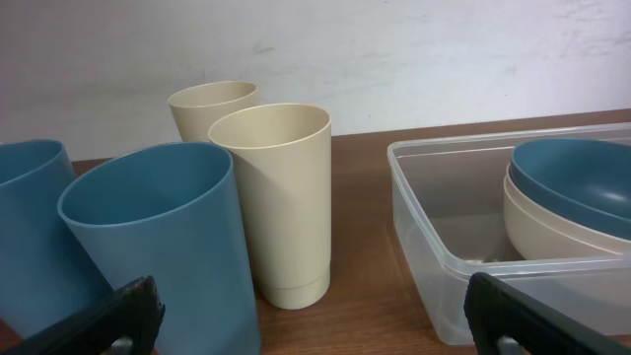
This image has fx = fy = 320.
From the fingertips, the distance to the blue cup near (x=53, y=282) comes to 0.217 m.
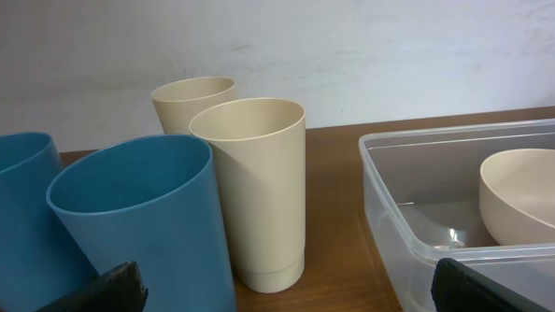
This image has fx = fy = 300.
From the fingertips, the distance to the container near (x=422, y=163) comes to 0.312 m.
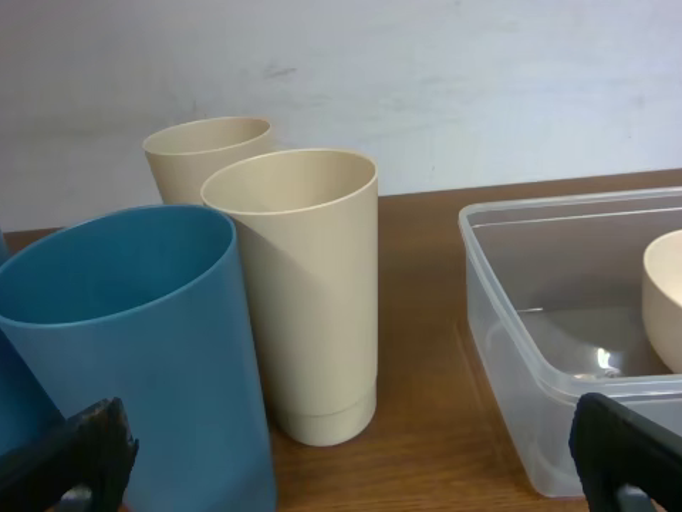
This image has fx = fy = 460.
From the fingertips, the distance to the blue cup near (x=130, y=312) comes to 0.101 m.
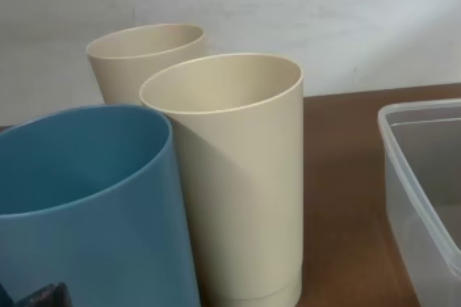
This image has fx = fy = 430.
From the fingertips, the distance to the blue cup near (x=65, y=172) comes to 0.172 m.
